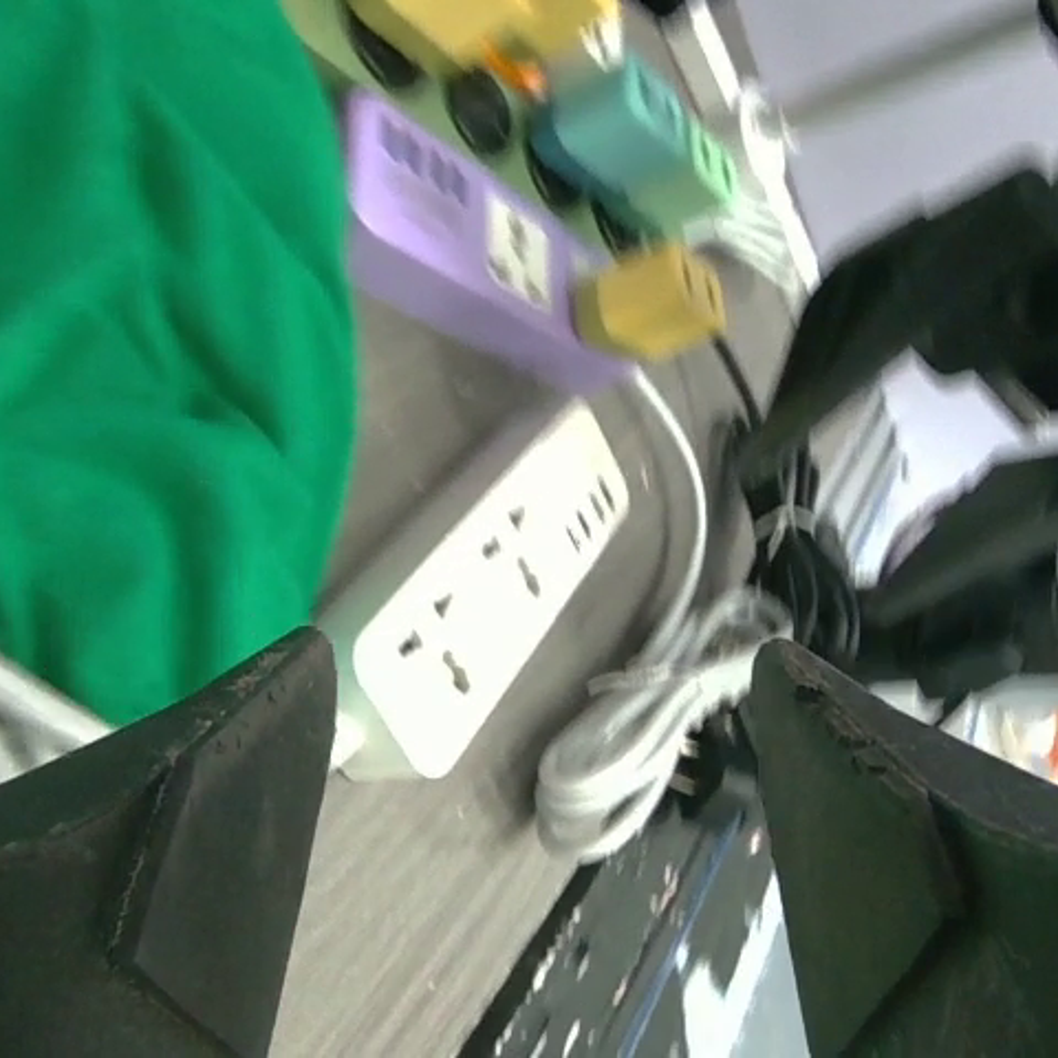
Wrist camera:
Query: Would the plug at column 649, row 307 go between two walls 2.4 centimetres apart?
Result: no
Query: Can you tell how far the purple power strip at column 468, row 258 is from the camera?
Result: 32.1 centimetres
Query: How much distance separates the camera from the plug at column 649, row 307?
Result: 34.5 centimetres
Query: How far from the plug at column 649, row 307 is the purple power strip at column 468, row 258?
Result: 6.8 centimetres
